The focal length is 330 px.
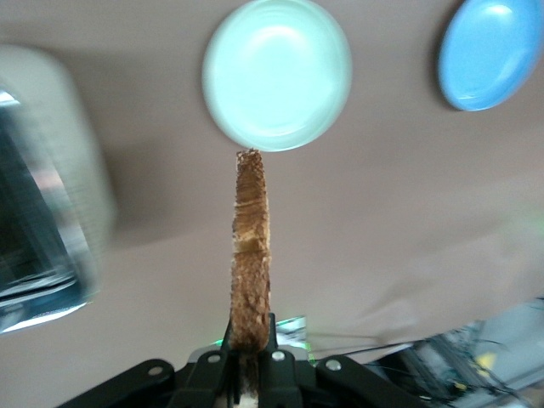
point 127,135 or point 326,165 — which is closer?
point 127,135

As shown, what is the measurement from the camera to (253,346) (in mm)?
124

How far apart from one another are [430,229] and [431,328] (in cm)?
36.0

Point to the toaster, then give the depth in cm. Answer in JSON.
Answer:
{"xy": [42, 188], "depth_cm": 27.2}

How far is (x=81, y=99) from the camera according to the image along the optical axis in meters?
0.405

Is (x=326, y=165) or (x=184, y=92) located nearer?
(x=184, y=92)

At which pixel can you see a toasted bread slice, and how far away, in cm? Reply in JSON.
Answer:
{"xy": [252, 256], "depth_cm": 13.5}

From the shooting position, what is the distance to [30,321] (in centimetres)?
32.5

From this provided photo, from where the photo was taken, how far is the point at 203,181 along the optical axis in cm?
50.6

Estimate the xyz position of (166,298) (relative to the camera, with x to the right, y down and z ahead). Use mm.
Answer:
(-193, 162, 583)

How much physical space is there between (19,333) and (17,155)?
41.8 cm

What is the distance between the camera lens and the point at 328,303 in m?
0.726

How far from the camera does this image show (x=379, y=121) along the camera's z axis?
0.555 meters

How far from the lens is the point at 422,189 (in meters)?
0.659

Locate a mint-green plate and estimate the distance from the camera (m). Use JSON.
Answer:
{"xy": [276, 76], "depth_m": 0.461}

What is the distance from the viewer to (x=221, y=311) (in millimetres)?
638

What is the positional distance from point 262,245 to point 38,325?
56.9 cm

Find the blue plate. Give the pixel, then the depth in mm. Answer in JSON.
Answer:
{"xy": [497, 53], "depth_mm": 550}

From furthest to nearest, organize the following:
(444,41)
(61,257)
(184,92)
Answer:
(444,41) → (184,92) → (61,257)

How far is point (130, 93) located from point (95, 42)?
65mm

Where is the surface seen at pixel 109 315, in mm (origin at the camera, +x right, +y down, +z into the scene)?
(-284, 186, 562)
